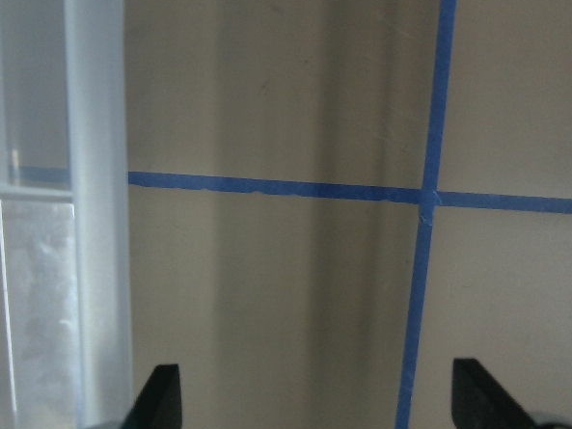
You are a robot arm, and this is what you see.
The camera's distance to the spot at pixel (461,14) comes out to 28.3 centimeters.
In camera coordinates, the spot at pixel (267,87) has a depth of 29.4 centimeters.
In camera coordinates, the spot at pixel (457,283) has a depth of 31.5 centimeters.
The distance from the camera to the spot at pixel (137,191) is 30.8 centimeters.
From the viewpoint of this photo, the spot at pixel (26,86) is 29.6 centimeters away.
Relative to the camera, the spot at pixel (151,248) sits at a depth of 31.5 centimeters.
